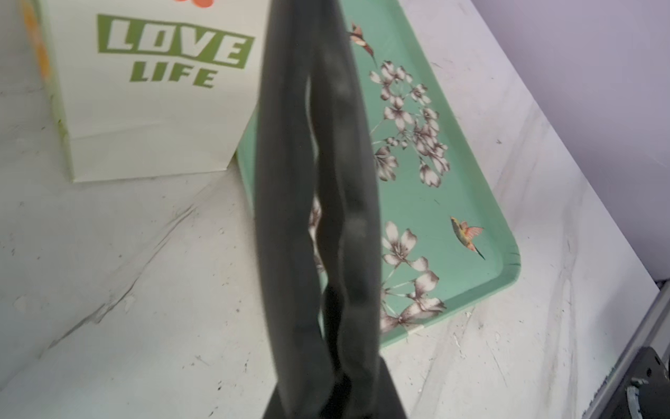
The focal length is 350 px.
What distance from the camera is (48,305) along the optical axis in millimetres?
223

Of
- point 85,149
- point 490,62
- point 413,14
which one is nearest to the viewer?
point 85,149

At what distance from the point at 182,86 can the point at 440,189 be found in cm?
31.0

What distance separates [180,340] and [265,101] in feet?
0.76

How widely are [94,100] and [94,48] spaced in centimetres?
3.7

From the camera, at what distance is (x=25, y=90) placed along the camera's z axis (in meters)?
0.26

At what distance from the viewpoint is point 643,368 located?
0.47 metres

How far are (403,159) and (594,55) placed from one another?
49.8 cm

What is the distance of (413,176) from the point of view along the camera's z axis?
1.347 feet

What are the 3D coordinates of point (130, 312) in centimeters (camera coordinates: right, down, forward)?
(-13.4, 6.2, 24.2)

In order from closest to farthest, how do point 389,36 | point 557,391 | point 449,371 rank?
point 449,371 → point 557,391 → point 389,36

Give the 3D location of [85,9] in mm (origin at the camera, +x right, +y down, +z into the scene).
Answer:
(-107, -81, 147)

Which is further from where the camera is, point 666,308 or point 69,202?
point 666,308

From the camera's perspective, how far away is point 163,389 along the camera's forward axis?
23.6cm

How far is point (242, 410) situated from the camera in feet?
0.83

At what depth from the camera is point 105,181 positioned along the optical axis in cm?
26.3

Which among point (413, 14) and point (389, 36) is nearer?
point (389, 36)

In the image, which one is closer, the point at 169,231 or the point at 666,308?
the point at 169,231

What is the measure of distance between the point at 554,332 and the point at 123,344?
44.0 centimetres

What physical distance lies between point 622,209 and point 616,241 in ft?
0.39

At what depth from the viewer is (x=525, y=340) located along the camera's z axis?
40.3 centimetres

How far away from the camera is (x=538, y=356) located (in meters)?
0.40

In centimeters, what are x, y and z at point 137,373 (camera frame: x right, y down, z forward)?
(-12.3, 9.4, 23.3)
